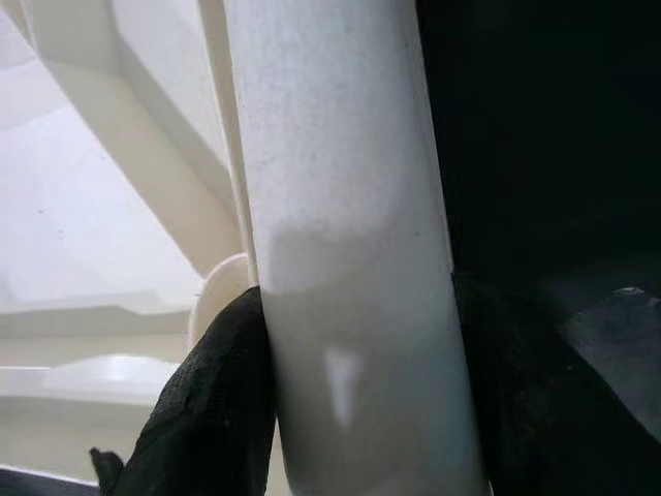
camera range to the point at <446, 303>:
8 cm.
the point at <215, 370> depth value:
7 cm.
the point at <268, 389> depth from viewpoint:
8 cm.
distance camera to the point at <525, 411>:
6 cm.
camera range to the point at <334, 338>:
7 cm.
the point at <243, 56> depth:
7 cm.
